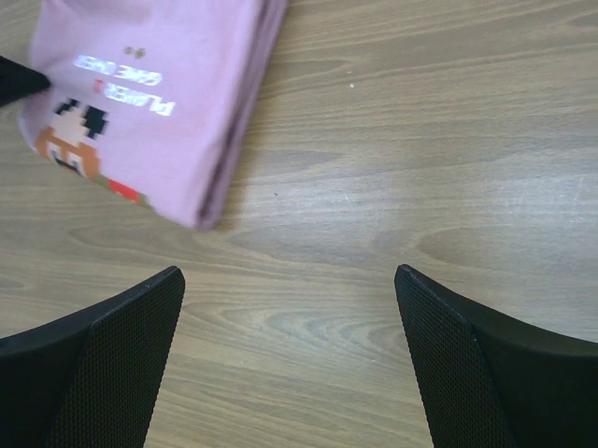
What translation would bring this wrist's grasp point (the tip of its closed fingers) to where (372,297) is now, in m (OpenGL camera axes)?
(0.058, -0.033, -0.121)

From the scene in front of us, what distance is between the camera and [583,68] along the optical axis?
0.22m

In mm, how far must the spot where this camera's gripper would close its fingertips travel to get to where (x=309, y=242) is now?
143

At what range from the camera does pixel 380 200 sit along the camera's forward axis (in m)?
0.27

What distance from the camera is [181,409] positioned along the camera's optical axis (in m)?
0.34

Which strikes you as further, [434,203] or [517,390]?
[434,203]

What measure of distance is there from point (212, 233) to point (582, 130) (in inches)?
11.06

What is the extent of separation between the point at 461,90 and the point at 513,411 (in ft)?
0.76

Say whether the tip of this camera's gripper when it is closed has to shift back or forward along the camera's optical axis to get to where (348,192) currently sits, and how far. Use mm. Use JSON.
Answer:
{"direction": "forward", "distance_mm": 130}

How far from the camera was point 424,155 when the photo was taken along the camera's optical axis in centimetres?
25.7

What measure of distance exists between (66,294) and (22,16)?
35.1 cm

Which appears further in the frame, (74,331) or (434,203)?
(434,203)

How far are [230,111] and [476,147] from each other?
18.3 cm

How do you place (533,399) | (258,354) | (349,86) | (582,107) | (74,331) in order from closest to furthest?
(533,399), (74,331), (582,107), (349,86), (258,354)

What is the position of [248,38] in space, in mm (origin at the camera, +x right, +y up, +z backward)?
(-41, 144, -280)

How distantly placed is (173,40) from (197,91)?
59mm

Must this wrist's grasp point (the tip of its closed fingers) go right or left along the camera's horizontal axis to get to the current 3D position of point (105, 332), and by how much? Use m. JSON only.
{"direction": "left", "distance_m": 0.043}

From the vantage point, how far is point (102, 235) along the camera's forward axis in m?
0.39

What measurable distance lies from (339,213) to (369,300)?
0.07 meters

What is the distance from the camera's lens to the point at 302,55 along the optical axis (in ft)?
0.97

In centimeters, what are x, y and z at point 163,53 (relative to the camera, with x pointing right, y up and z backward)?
(-12.0, 15.0, -31.6)

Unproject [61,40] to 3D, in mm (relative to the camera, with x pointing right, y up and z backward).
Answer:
(-245, 189, -369)

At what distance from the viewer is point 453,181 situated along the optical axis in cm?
24.9

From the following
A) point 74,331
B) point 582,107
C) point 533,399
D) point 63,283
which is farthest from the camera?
point 63,283

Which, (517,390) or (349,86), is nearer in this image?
(517,390)

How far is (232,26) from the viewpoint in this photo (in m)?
0.28

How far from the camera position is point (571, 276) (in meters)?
0.22
